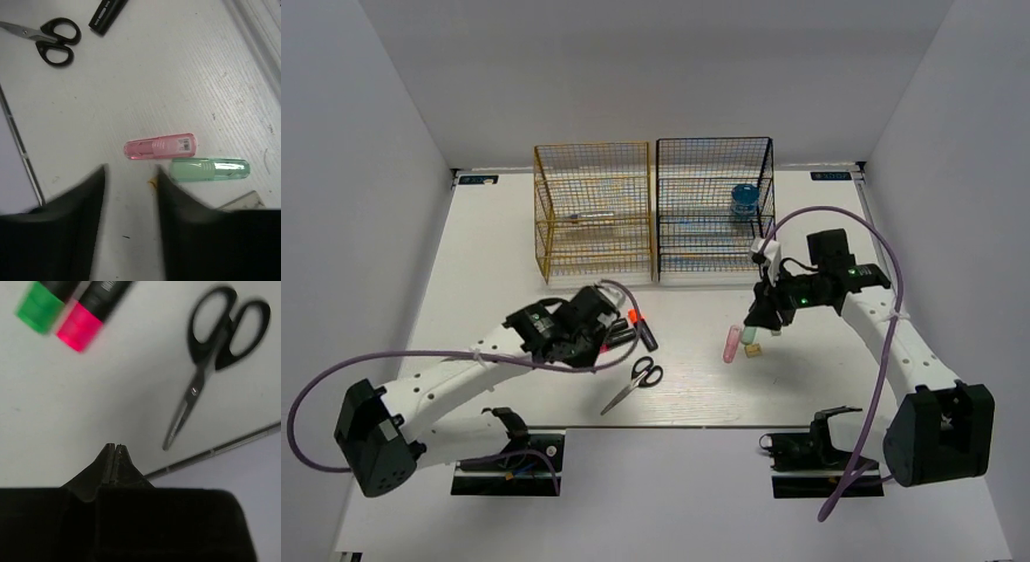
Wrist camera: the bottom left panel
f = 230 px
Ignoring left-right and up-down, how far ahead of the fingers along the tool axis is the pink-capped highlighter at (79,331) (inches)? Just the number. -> 3.6
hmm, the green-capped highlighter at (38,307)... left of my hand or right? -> left
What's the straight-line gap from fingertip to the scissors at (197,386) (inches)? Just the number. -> 4.4
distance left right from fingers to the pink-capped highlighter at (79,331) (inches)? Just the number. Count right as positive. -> -1.2
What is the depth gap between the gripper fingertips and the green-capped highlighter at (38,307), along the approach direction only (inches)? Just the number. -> 3.9
